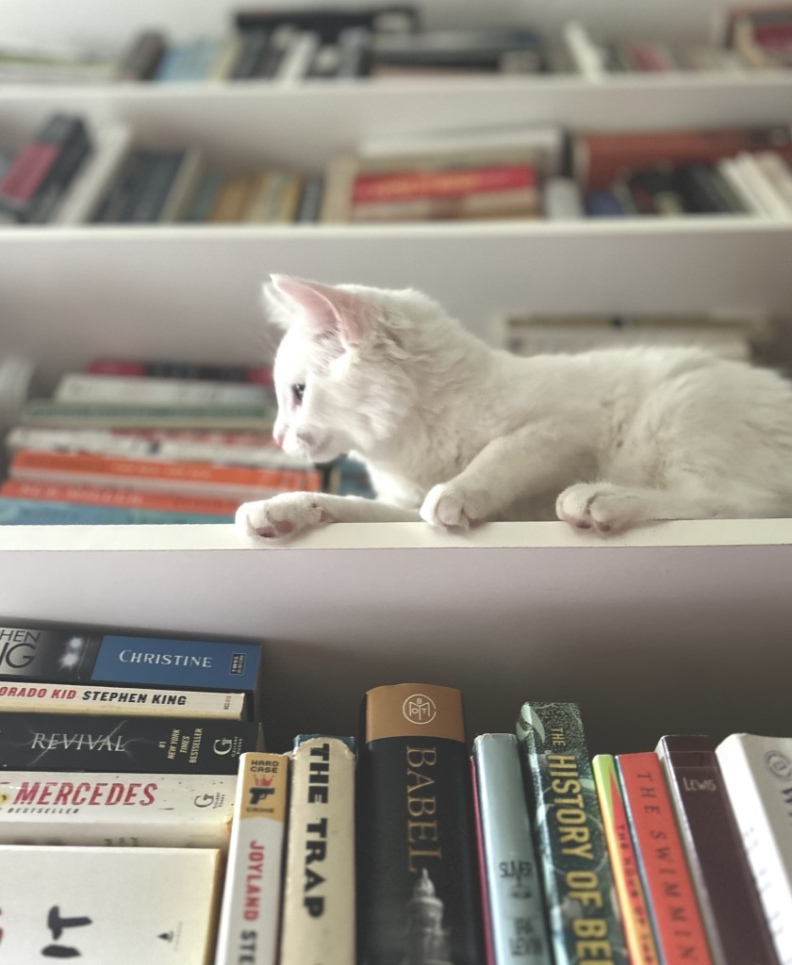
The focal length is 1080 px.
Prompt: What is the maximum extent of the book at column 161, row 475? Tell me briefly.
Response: Roughly 19.2 cm at its longest.

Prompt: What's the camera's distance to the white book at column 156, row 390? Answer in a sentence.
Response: That's 75.0 cm.

